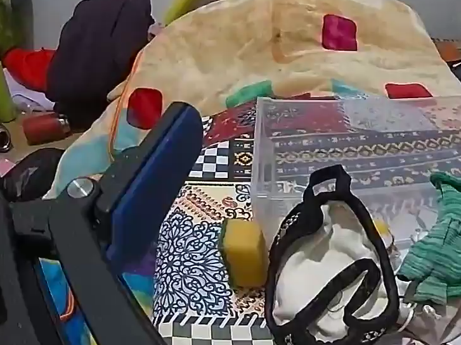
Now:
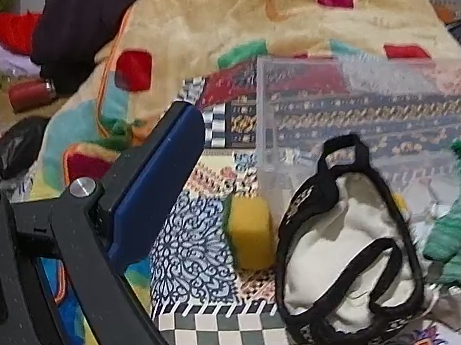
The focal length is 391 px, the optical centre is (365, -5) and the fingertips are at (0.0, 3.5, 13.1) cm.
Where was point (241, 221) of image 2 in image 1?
[235, 242]
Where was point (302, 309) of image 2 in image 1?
[286, 320]
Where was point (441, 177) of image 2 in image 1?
[429, 207]
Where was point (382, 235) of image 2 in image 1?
[362, 257]
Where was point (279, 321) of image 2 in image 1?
[268, 333]
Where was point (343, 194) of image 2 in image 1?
[327, 220]
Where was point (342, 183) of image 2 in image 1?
[325, 210]
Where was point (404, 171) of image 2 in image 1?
[394, 201]
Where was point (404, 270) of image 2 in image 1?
[380, 288]
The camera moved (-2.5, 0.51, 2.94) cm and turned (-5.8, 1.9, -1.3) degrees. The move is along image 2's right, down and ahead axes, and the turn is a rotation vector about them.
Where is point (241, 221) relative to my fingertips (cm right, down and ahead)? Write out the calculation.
In image 1: (235, 242)
Lens distortion: too large to triangulate
Estimated depth ≈ 20.6 cm
Right of the camera ≈ -7.8 cm
Down from the camera ≈ 14.2 cm
Offset = (right, down, depth) - fingertips = (-7.8, 14.2, 20.6) - (0.0, 3.5, 13.1) = (-7.8, 10.7, 7.5) cm
Between the fingers? no
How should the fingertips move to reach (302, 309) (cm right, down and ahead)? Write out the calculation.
In image 1: (286, 320)
Lens distortion: too large to triangulate
Estimated depth ≈ 18.0 cm
Right of the camera ≈ -3.9 cm
Down from the camera ≈ 19.4 cm
Offset = (right, down, depth) - fingertips = (-3.9, 19.4, 18.0) - (0.0, 3.5, 13.1) = (-3.9, 15.9, 4.9) cm
Between the fingers? no
